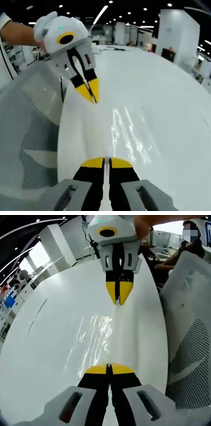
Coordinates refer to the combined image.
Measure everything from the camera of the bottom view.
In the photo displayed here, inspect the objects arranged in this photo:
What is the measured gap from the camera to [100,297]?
1.048 ft

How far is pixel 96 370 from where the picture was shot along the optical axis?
89 mm

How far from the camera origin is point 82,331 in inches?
10.15

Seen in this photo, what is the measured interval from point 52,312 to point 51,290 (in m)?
0.291

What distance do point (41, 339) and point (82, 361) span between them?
213mm

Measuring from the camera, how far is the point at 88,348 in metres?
0.221

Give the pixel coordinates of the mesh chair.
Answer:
[201, 347]

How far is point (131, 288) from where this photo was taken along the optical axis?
0.525 feet

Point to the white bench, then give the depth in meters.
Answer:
(52, 347), 0.258 meters

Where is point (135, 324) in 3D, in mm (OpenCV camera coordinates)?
(74, 9, 220)

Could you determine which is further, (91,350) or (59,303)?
(59,303)

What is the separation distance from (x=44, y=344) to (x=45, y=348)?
0.020 m

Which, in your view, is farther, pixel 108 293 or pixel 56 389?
pixel 108 293

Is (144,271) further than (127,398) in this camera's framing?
Yes

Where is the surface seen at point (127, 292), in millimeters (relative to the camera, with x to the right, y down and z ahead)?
(41, -51, 163)

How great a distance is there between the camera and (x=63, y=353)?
232 mm

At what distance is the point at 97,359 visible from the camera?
19.7 cm

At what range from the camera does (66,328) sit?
0.932 feet

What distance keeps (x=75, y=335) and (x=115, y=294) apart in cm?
16.2
